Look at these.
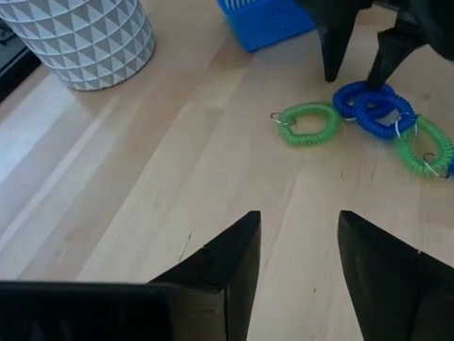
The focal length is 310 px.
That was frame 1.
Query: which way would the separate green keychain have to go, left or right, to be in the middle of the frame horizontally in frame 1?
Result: left
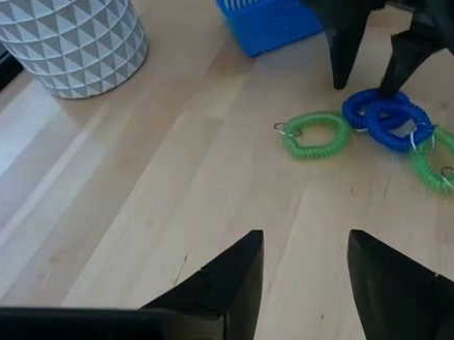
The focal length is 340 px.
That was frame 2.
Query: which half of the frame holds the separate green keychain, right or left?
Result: right
